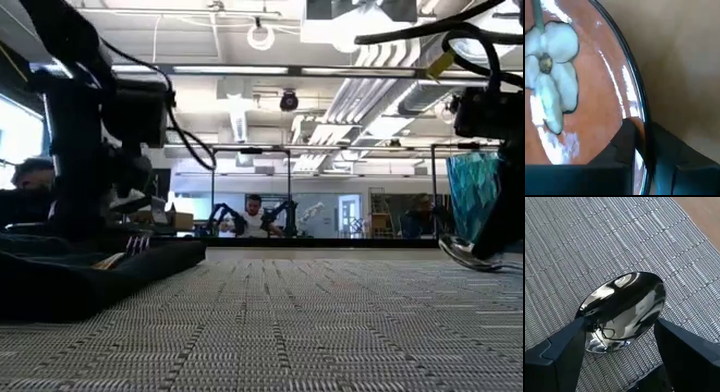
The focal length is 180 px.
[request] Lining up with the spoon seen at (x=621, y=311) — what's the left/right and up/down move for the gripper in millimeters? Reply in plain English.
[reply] 0 mm right and 6 mm up.
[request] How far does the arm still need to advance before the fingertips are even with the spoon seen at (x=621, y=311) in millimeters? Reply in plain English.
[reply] The spoon seen at (x=621, y=311): 6 mm.
